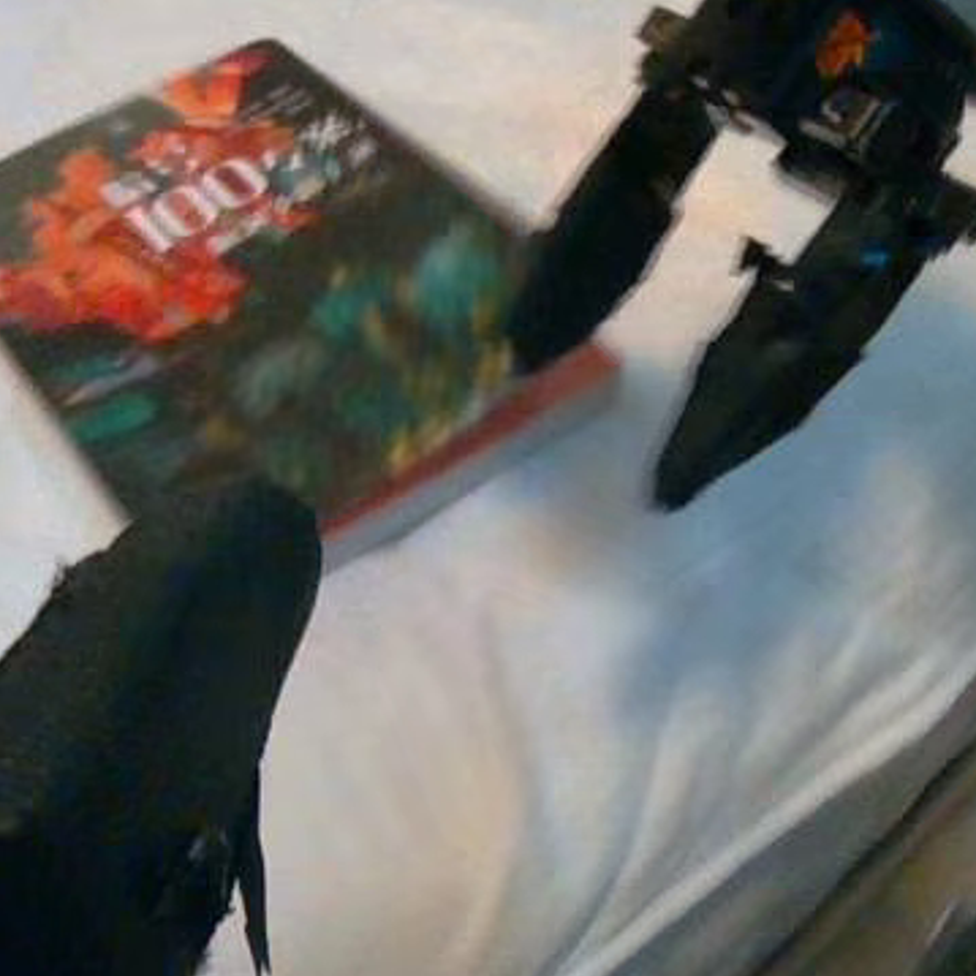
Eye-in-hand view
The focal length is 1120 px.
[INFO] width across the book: 14.7 cm
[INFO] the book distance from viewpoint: 34.3 cm
